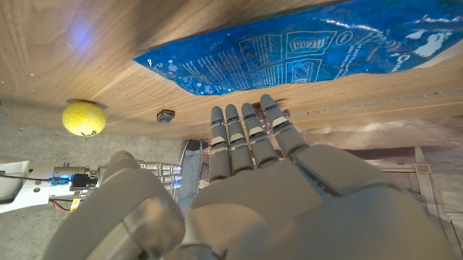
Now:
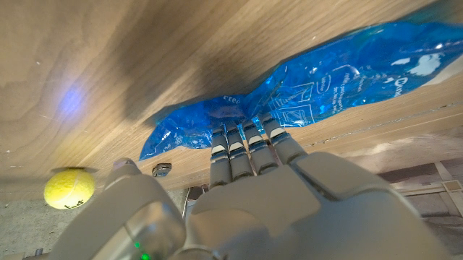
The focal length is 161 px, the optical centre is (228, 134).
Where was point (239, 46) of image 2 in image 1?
out of view
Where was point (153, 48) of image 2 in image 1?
out of view
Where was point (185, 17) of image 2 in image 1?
out of view
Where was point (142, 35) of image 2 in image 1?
out of view
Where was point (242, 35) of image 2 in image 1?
out of view
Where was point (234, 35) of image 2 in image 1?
out of view
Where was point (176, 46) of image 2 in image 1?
out of view
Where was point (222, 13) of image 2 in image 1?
out of view
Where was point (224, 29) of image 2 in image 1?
out of view
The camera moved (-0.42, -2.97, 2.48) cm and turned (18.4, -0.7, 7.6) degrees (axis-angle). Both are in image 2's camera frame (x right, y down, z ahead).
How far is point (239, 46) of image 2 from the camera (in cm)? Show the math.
Same point in image 1: out of view, so can't triangulate
Depth ≈ 10.0 cm
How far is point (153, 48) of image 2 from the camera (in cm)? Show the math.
Same point in image 1: out of view, so can't triangulate
Depth ≈ 9.6 cm
